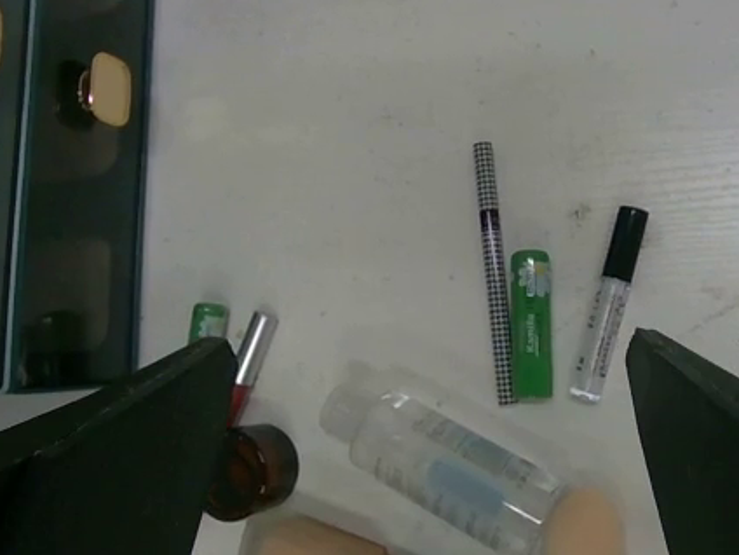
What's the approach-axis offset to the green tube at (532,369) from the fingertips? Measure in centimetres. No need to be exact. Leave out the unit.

8

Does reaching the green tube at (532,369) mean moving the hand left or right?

right

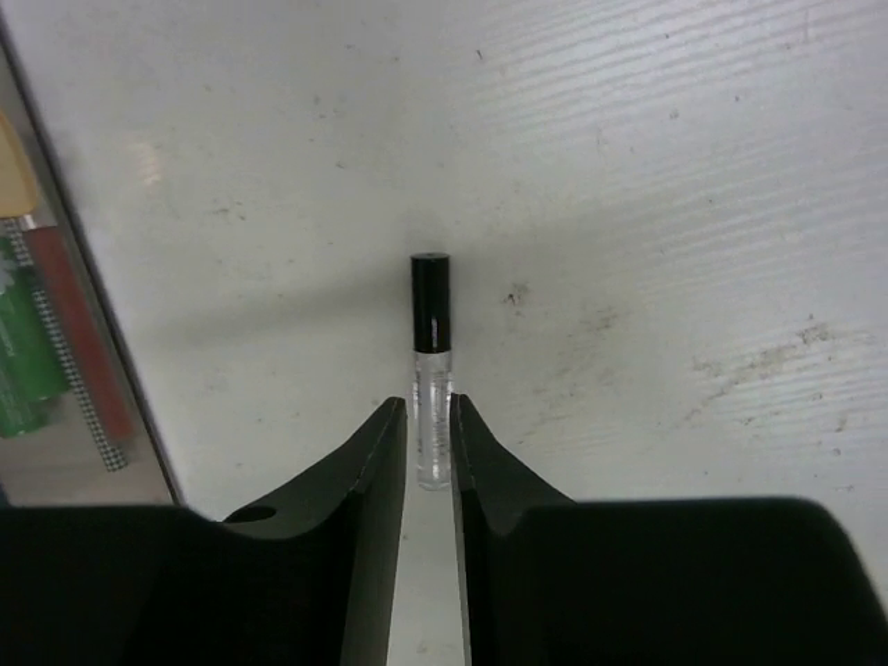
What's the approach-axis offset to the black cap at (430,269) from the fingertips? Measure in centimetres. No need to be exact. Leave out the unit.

6

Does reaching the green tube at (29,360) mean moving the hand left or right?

left

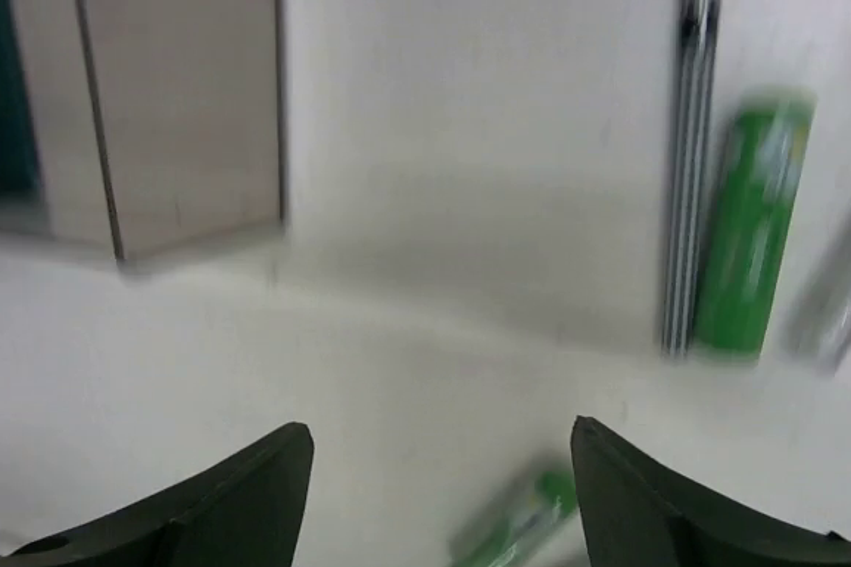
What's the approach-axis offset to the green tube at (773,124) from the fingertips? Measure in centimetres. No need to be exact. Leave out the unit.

5

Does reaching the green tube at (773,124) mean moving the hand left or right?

right

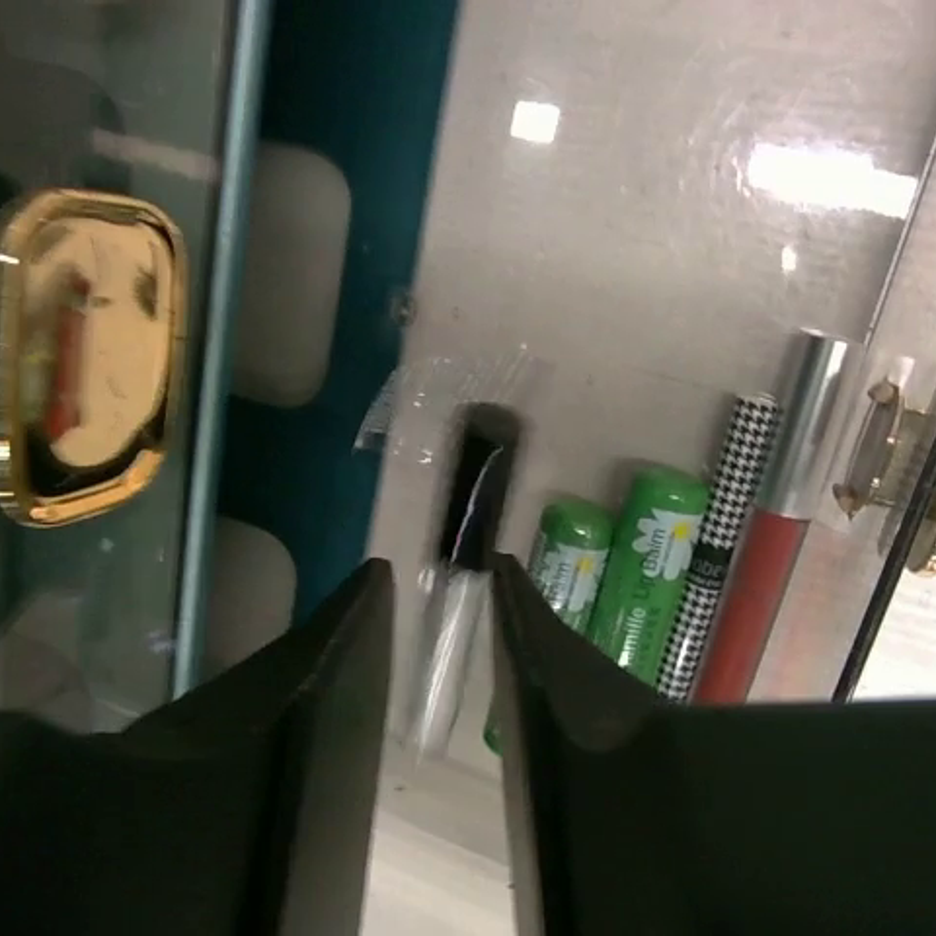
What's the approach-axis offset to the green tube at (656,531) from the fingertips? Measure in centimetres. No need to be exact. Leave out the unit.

3

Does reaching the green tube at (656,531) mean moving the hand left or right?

right

